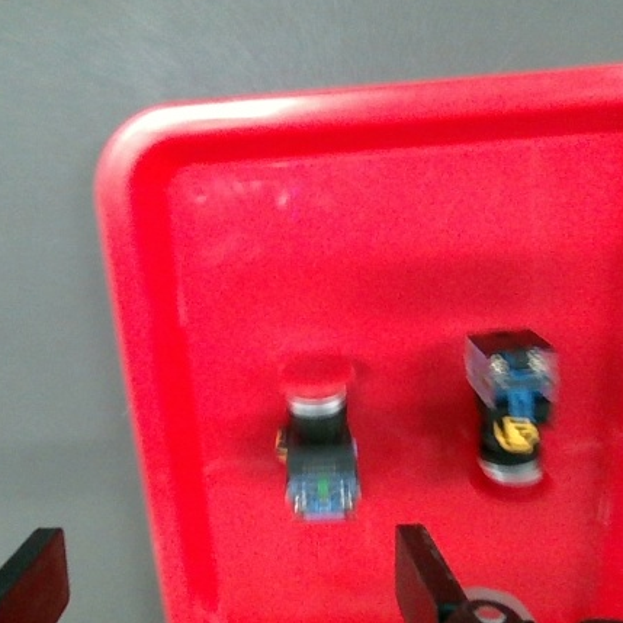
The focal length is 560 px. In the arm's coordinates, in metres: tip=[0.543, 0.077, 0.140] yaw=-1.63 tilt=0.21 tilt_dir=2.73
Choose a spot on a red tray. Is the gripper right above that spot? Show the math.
Red tray: at (369, 227)
Going straight down, the gripper lands at: (268, 393)
Error right in the picture ≈ 0.051 m
Error up in the picture ≈ 0.085 m
Picture right, in the arm's axes = (cos(yaw), sin(yaw)) = (cos(-1.63), sin(-1.63)) = (-0.059, -0.998)
Picture up, in the arm's axes = (-sin(yaw), cos(yaw)) = (0.998, -0.059)
Move = error right · picture right + error up · picture up = 0.051 · (-0.059, -0.998) + 0.085 · (0.998, -0.059) = (0.082, -0.056) m
Target = tip + move = (0.543, 0.077) + (0.082, -0.056) = (0.625, 0.021) m
Length of the move = √(0.082² + (-0.056)²) = 0.099 m
Lined up (within 0.02 m)? 0.099 ≥ 0.02, so no
